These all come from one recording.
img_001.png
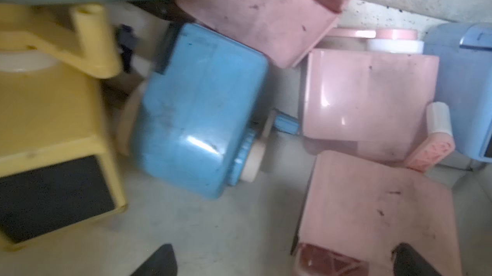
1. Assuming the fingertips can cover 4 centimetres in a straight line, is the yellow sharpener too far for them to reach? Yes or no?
yes
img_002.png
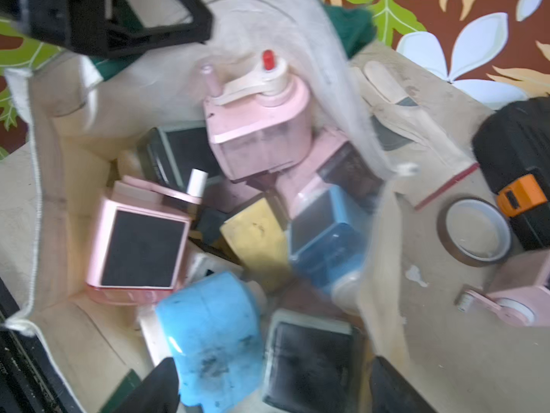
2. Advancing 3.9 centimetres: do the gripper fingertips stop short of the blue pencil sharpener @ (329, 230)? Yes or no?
yes
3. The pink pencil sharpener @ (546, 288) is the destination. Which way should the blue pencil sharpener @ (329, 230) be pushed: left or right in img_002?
right
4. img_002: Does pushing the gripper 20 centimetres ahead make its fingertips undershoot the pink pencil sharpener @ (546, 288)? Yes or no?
no
